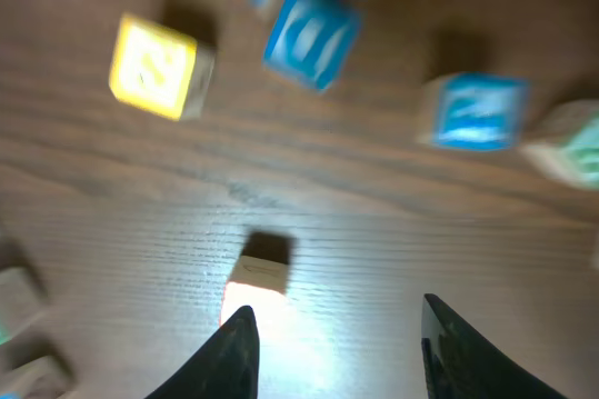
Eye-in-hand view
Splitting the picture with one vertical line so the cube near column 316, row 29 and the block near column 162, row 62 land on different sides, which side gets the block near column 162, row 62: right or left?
Left

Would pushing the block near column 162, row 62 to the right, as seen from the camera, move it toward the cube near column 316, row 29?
Yes

